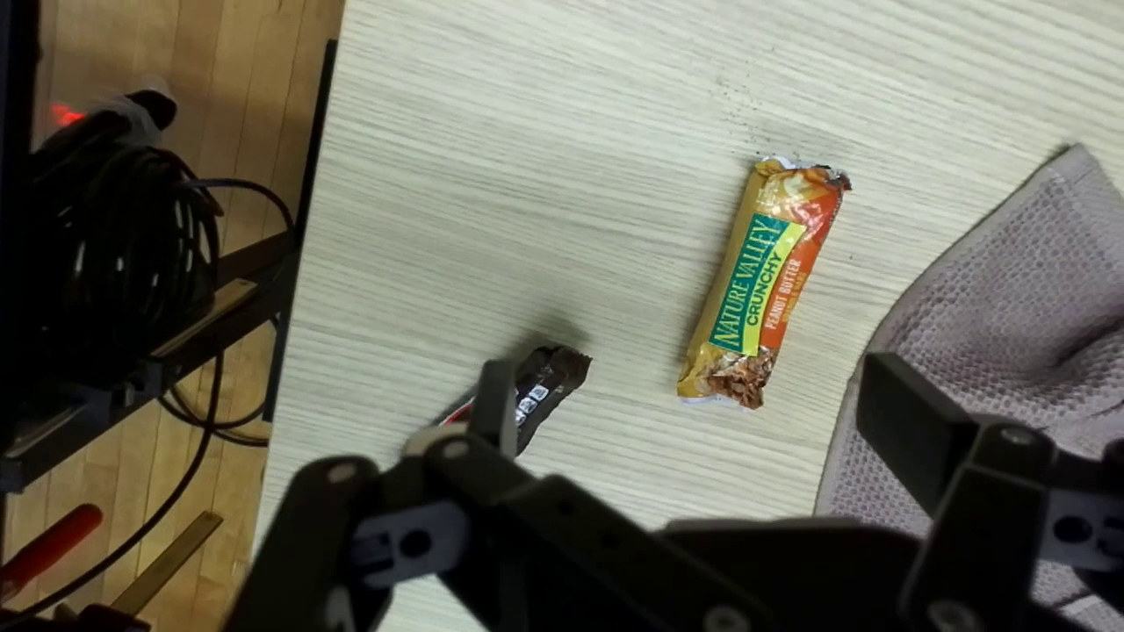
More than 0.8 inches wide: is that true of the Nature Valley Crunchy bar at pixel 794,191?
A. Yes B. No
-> A
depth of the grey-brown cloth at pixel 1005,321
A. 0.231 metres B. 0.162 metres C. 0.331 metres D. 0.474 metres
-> C
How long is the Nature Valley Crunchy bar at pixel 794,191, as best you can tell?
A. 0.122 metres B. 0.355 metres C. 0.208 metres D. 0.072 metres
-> A
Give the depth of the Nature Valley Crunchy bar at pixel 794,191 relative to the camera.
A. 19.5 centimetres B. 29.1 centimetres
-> B
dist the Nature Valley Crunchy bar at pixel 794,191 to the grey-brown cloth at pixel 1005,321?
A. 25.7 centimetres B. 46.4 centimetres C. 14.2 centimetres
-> C
